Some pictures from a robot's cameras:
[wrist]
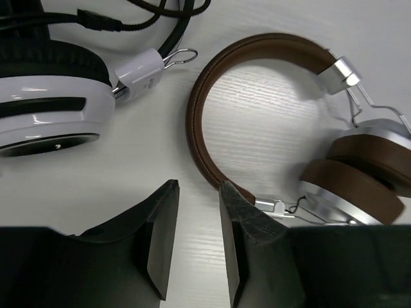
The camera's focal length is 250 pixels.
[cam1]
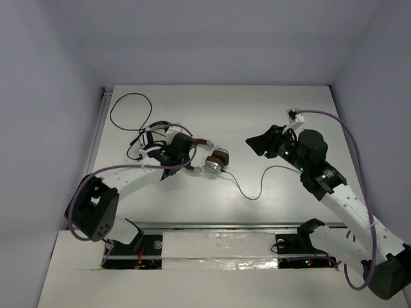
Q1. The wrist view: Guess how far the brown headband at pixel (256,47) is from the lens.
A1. Around 20.8 centimetres

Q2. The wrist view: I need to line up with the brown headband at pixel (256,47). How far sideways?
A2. Right: 4.8 centimetres

